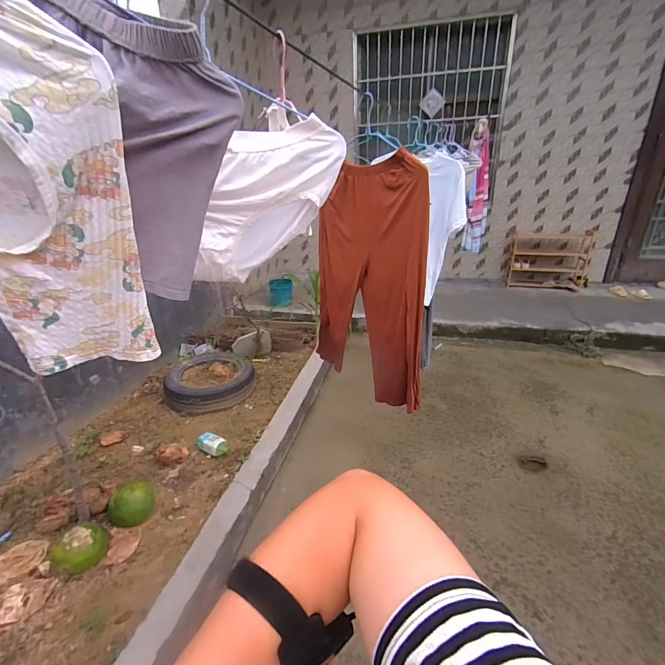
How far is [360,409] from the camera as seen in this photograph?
258.2 cm

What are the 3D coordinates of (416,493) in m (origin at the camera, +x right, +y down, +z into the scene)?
(0.437, 0.836, 1.812)

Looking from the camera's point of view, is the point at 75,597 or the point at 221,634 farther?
the point at 75,597

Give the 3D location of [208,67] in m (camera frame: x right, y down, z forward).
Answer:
(-0.120, -0.257, 0.339)

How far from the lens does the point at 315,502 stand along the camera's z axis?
11.50 inches

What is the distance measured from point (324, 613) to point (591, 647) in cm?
150.8

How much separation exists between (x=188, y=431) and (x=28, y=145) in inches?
91.58

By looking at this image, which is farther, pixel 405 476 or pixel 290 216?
pixel 405 476

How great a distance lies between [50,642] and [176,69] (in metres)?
1.880

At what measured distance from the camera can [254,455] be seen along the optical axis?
194.6 cm

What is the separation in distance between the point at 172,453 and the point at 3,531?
0.810m

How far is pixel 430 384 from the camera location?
9.090 feet

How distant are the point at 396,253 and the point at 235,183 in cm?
62.2

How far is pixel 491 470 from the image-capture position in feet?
6.152

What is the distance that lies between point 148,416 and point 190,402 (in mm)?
365

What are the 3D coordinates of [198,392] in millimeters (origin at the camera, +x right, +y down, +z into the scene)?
(-931, 415, 2422)

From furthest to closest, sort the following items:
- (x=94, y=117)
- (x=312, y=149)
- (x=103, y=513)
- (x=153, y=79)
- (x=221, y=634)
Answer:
(x=103, y=513), (x=312, y=149), (x=153, y=79), (x=94, y=117), (x=221, y=634)

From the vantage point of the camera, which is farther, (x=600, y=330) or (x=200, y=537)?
(x=600, y=330)

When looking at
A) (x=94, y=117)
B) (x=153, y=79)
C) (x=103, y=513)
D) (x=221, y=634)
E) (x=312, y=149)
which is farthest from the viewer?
(x=103, y=513)

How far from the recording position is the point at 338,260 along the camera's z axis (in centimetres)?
128.0

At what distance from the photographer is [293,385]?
2.593 metres

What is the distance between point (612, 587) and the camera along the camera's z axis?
1299mm

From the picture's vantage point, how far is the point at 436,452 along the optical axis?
2.061 meters
